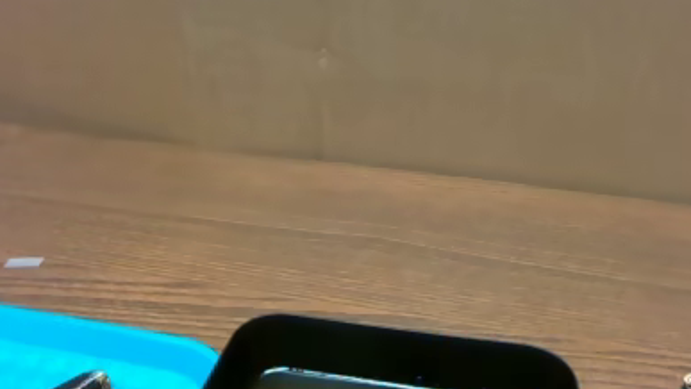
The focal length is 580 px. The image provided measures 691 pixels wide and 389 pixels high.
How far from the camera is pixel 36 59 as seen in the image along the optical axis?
692 millimetres

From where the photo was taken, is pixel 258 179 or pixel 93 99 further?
pixel 93 99

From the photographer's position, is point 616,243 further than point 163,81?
No

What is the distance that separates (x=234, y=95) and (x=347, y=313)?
1.086ft

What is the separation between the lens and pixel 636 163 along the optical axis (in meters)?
0.583

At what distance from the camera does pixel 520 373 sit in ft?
1.045

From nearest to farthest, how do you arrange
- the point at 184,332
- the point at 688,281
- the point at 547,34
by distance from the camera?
1. the point at 184,332
2. the point at 688,281
3. the point at 547,34

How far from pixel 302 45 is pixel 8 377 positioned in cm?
39.5

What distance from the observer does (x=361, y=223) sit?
1.730 feet

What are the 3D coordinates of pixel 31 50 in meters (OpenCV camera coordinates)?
(-0.358, -0.165, 0.689)

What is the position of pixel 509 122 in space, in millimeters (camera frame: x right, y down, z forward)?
(172, -76, 593)

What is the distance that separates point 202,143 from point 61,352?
1.168 feet

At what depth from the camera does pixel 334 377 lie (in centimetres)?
34.3

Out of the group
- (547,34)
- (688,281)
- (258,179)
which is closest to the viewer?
(688,281)

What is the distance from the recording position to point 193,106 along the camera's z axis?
2.189ft

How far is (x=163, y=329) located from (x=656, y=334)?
1.105 ft

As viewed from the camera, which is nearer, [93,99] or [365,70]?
[365,70]

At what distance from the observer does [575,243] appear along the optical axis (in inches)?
19.81

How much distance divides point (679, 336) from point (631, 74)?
27.2 centimetres

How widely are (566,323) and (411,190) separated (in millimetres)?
233

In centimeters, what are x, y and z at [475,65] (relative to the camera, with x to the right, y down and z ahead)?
(13.2, -13.0, 57.4)

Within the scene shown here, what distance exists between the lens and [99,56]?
2.191 feet

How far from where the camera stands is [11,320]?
38.3 centimetres
